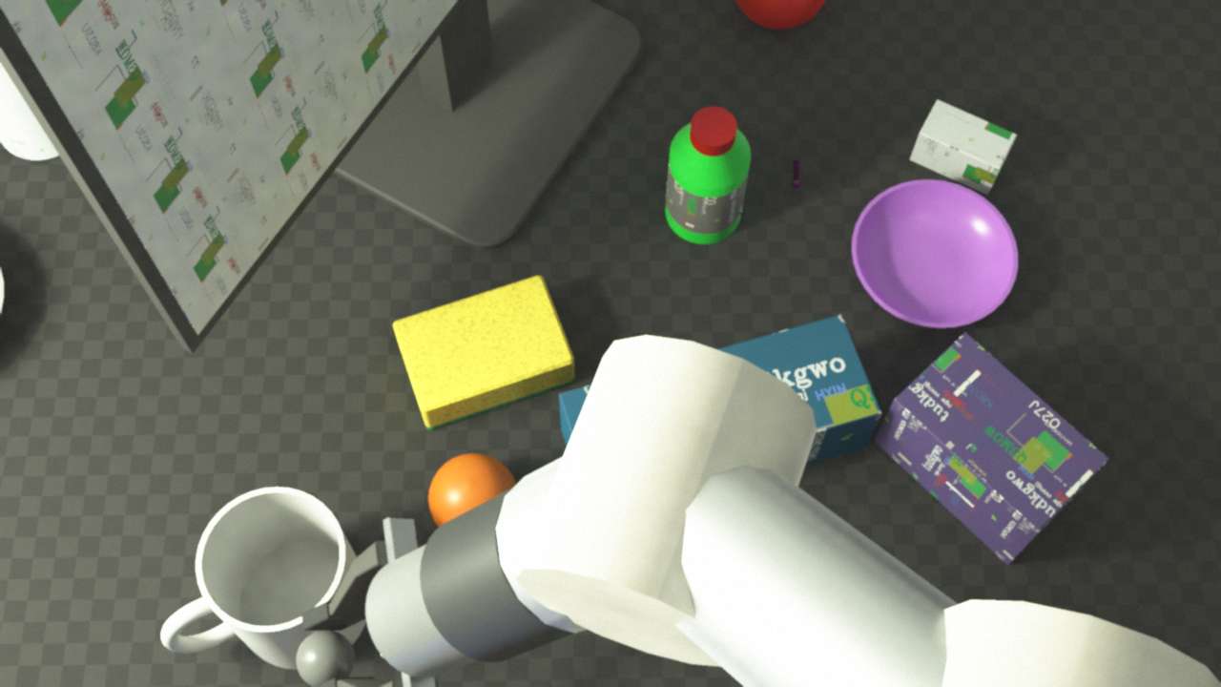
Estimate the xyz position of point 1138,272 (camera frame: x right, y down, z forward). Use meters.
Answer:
(0.371, -0.050, 1.064)

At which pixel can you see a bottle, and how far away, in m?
[707, 176], 0.995 m

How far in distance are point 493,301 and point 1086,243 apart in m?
0.422

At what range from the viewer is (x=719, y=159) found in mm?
988

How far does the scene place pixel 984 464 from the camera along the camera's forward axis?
0.926 meters

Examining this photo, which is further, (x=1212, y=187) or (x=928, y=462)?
(x=1212, y=187)

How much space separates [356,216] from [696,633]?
58.0 cm

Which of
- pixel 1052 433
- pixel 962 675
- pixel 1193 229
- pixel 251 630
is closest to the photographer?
pixel 962 675

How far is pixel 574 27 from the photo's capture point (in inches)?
44.59

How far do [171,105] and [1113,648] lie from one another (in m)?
0.505

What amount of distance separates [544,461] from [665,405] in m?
0.416

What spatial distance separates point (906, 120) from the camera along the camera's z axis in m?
1.113

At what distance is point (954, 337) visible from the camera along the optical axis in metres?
1.043

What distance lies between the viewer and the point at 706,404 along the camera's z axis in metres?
0.598

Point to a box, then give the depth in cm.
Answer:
(962, 147), 106.1 cm

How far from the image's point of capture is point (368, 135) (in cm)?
109.4

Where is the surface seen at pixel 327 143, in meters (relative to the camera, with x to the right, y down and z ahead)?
(-0.172, -0.121, 0.919)

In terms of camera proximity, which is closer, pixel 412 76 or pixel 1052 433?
pixel 1052 433

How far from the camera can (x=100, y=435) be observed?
1011 millimetres
